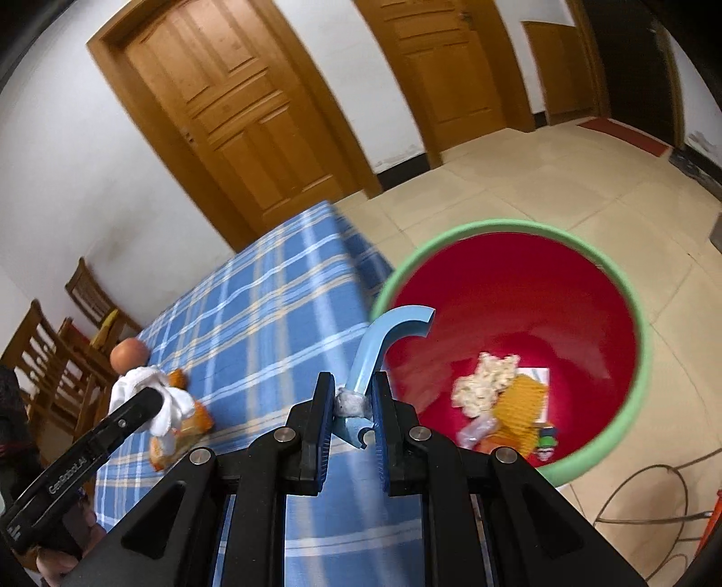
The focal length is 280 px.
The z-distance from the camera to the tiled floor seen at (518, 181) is 45 in.
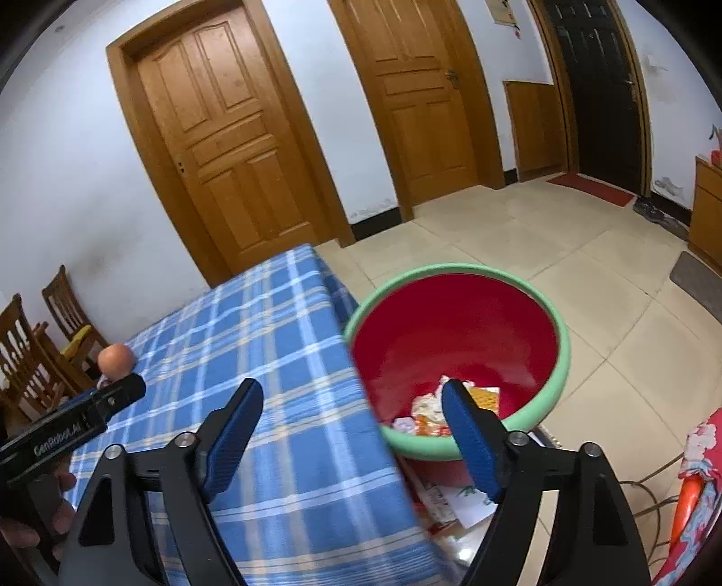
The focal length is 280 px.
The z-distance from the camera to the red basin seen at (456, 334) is 15 in.
